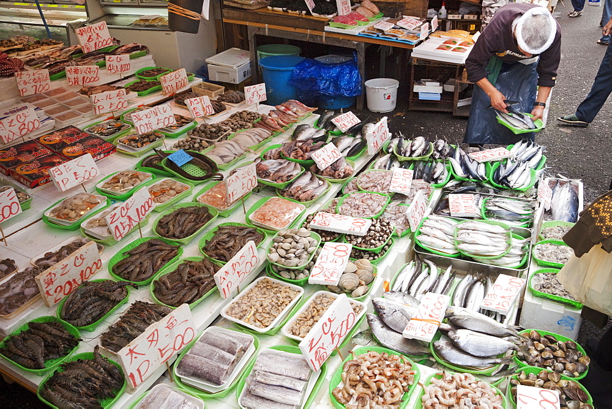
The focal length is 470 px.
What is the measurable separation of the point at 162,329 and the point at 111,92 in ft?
12.5

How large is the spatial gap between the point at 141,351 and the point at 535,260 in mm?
2817

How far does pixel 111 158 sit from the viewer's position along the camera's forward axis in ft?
16.0

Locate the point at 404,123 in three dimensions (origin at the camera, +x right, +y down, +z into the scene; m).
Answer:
(1.60, -1.31, 7.70)

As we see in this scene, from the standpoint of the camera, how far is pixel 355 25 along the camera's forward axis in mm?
7645

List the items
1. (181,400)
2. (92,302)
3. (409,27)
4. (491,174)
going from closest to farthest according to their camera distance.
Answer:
1. (181,400)
2. (92,302)
3. (491,174)
4. (409,27)

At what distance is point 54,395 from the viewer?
255cm

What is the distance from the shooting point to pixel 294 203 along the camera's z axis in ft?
13.3

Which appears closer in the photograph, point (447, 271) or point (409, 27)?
point (447, 271)

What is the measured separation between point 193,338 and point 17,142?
3597 mm

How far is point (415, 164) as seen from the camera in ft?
15.3

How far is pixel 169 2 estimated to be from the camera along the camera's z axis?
13.9 feet

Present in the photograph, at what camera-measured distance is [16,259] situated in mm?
3545

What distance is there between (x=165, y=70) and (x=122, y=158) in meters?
2.34

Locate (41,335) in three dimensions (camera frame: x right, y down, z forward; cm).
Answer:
(-161, 79, 287)

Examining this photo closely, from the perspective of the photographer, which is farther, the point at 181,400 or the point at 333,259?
the point at 333,259

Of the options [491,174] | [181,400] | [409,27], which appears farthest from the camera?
[409,27]

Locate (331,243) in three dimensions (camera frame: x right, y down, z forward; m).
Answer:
(0.18, 0.28, 3.35)

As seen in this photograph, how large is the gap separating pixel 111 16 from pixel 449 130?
236 inches

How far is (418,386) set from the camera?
2.61 m

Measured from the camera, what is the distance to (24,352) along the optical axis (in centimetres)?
276

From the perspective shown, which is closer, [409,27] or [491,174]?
[491,174]

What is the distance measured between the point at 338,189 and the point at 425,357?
6.36 ft
